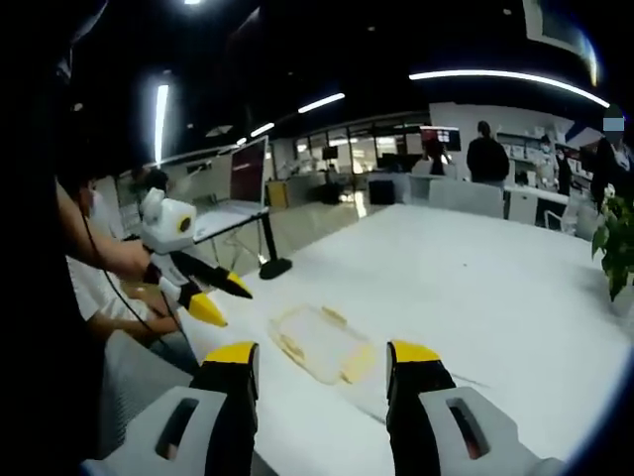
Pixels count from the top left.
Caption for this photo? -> Gripper over a white office table
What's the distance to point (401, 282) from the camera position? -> ~0.46 m
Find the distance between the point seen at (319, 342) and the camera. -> ~0.32 m
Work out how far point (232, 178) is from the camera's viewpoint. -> ~0.81 m
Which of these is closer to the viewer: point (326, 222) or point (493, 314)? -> point (493, 314)
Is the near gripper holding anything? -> No, there is nothing between its fingers.
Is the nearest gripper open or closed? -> Open
